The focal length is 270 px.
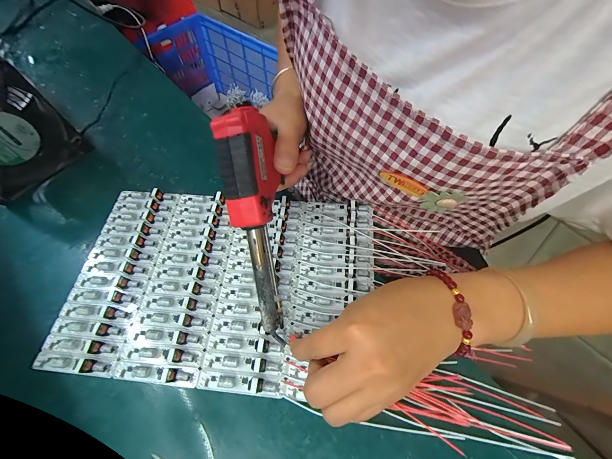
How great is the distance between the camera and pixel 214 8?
6.776 ft

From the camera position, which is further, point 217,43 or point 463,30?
point 217,43

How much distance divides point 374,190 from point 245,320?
17.5cm

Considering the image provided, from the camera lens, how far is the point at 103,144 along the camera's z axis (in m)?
0.369

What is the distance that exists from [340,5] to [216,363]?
0.974 ft

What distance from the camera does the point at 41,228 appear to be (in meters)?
0.314

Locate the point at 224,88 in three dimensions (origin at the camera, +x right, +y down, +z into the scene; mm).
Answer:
(-433, -752, 1459)

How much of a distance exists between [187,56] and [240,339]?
1427 millimetres

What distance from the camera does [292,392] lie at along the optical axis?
0.227m

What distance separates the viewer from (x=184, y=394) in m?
0.230

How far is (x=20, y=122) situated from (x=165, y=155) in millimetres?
138

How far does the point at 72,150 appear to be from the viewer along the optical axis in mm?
346

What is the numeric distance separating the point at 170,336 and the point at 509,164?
30.2cm

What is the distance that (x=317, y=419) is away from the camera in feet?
0.721

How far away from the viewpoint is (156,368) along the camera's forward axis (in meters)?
0.238

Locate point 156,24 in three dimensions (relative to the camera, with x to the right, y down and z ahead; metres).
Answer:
(-0.599, -0.819, 1.092)

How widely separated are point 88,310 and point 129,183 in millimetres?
155

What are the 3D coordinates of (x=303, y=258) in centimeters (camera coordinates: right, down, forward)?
(-0.2, 3.0, 28.4)

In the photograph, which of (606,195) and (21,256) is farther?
(21,256)

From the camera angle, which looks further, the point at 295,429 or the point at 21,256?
the point at 21,256

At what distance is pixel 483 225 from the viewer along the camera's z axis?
273 millimetres

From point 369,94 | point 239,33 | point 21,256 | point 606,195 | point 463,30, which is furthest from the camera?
point 239,33

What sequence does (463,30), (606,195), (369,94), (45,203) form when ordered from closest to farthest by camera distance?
(463,30) → (369,94) → (606,195) → (45,203)
